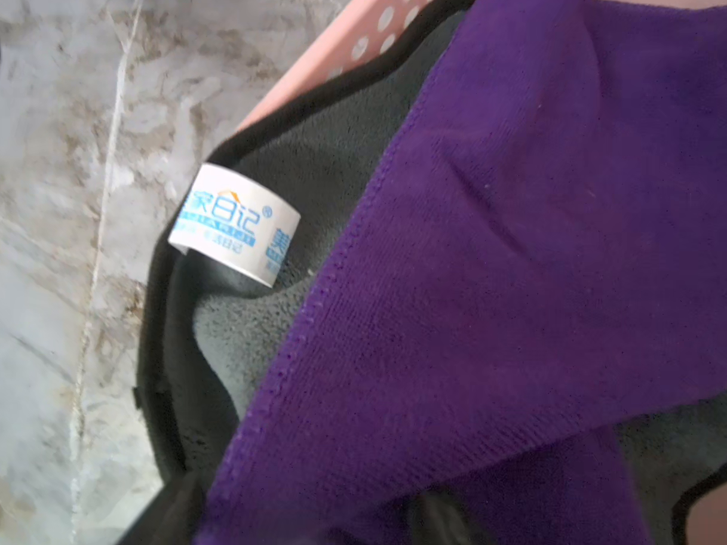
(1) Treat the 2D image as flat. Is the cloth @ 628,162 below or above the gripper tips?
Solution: above
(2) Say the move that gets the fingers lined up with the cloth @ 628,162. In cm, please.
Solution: right: 12.4, up: 5.1
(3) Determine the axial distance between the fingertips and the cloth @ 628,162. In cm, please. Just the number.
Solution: 9.5
